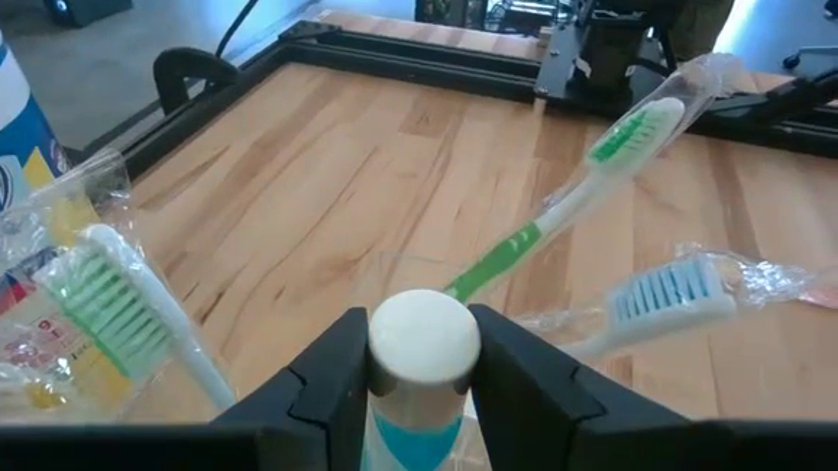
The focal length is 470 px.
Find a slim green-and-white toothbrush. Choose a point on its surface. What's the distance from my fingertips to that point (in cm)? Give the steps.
Where the fingertips would meet: pixel (421, 319), depth ~ 11.0 cm
Slim green-and-white toothbrush: pixel (624, 151), depth ~ 15.3 cm
Forward = object depth - fingertip depth = 15.3 - 11.0 = 4.3 cm
Right of the fingertips ~ 7.1 cm
Down from the fingertips ~ -4.7 cm
Distance = sqrt(forward**2 + right**2 + down**2) = sqrt(4.3**2 + 7.1**2 + (-4.7)**2) = 9.5 cm
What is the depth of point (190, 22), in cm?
295.9
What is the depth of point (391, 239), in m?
0.352
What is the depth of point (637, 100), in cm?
46.6
